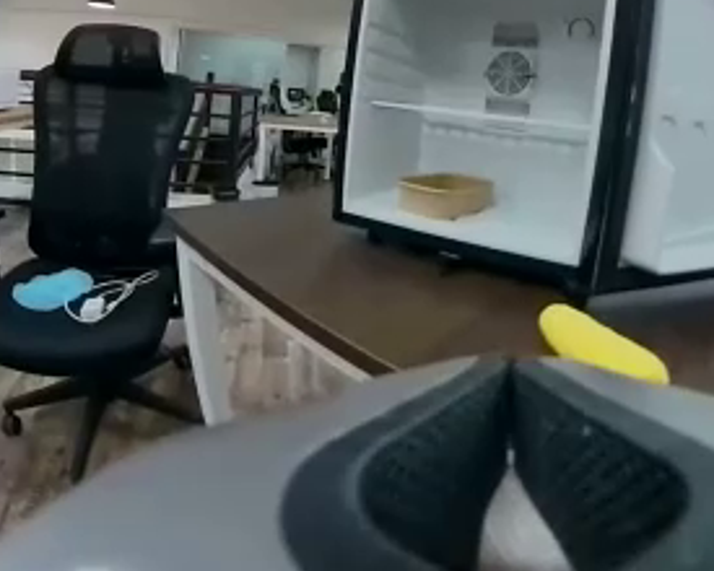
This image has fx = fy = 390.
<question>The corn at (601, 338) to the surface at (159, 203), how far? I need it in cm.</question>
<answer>128.7</answer>
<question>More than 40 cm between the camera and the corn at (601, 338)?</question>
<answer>No</answer>
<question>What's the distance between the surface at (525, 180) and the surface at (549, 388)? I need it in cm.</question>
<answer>65.4</answer>
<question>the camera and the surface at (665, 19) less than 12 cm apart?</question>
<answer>No</answer>
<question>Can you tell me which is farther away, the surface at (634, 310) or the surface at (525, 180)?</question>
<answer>surface at (525, 180)</answer>
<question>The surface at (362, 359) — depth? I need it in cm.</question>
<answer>40.8</answer>
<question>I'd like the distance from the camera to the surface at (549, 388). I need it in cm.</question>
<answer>9.2</answer>
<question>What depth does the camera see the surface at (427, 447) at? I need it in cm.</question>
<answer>8.9</answer>
